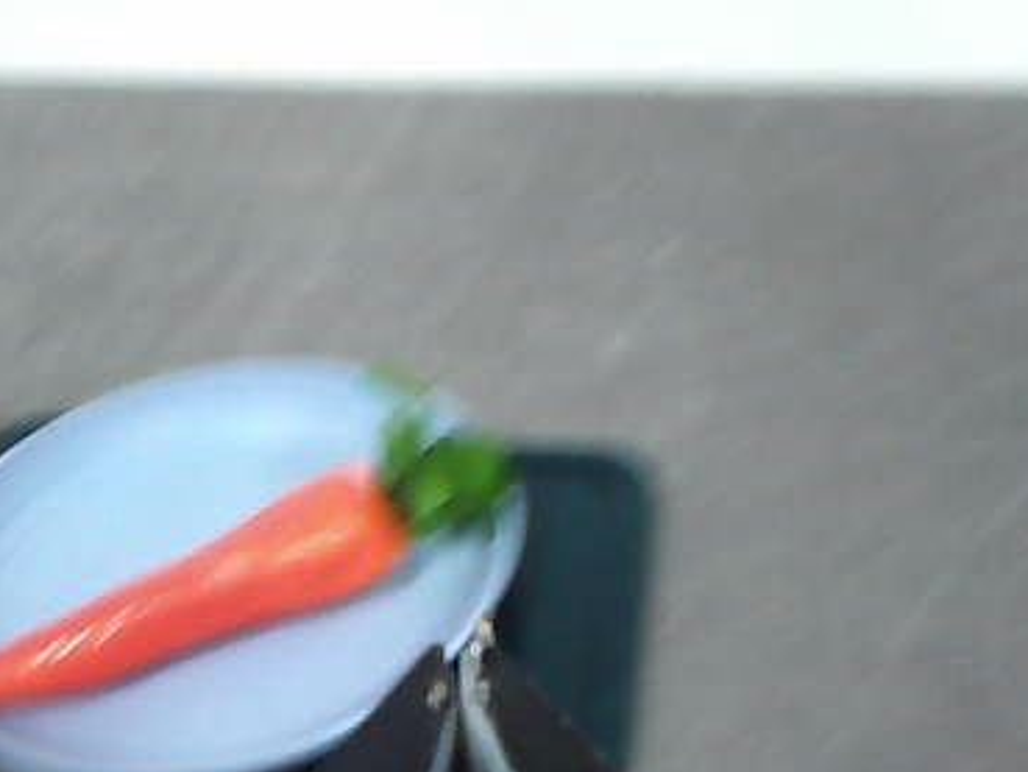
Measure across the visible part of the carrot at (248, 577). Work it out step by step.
Physical size ≈ 16.2 cm
Edge pixels: (38, 701), (485, 439)
Size in pixels = sqrt((485 - 38)^2 + (701 - 439)^2) = 518 px
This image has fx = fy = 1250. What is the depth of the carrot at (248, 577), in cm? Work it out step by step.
Distance = focal length * physical size / size in pixels = 1250 * 16.2 / 518 = 39.1 cm
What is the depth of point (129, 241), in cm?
65.0
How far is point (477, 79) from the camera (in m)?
0.773
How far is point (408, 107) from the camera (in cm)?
75.7
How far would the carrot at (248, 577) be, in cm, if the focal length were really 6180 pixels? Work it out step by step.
Distance = focal length * physical size / size in pixels = 6180 * 16.2 / 518 = 193.3 cm
